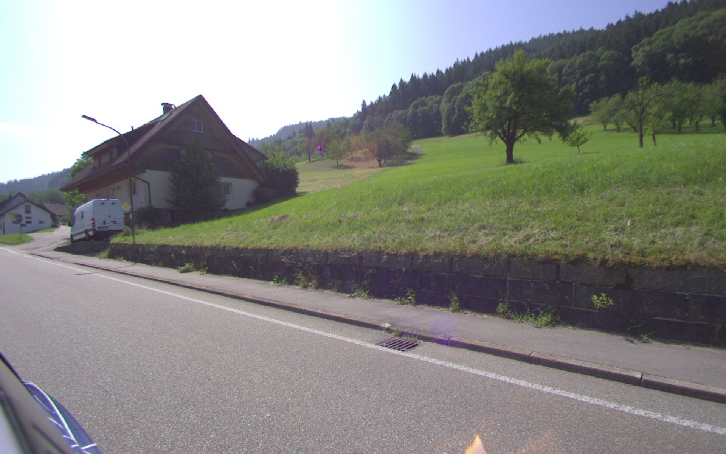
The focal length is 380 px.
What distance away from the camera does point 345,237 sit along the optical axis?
8.90 metres

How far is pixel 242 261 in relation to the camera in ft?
36.7

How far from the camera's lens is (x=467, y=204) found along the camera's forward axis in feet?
26.1

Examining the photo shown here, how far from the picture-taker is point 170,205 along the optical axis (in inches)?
1229

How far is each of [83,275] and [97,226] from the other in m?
12.0

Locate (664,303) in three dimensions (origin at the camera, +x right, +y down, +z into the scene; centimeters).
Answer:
(370, 91, 454)

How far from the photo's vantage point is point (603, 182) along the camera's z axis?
669 cm

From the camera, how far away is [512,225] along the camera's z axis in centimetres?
648

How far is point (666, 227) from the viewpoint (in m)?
5.01

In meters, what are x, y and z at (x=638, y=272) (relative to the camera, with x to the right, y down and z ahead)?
(3.58, 0.59, 4.81)

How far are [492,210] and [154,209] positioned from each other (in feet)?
97.7

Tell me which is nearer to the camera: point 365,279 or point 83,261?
point 365,279

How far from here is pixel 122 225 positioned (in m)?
25.6

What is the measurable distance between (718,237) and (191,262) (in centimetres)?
1361

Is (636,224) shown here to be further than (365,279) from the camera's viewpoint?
No

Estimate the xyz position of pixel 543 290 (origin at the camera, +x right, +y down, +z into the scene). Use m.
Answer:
(2.69, 0.91, 5.46)

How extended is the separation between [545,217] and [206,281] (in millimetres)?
9123

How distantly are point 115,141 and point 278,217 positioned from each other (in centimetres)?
2634

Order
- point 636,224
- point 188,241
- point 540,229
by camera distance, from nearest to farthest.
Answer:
point 636,224 → point 540,229 → point 188,241

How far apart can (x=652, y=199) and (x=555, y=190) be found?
5.23 ft

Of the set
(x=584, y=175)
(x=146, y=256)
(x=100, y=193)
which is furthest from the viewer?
(x=100, y=193)

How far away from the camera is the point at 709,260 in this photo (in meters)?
4.38
